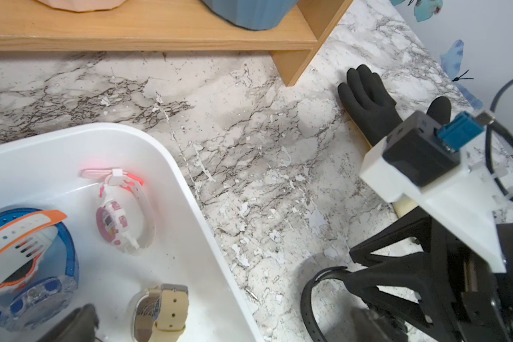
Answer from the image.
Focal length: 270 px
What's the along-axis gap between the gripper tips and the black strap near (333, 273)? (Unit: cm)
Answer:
12.1cm
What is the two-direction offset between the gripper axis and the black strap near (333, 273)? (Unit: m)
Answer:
0.105m right and 0.107m down
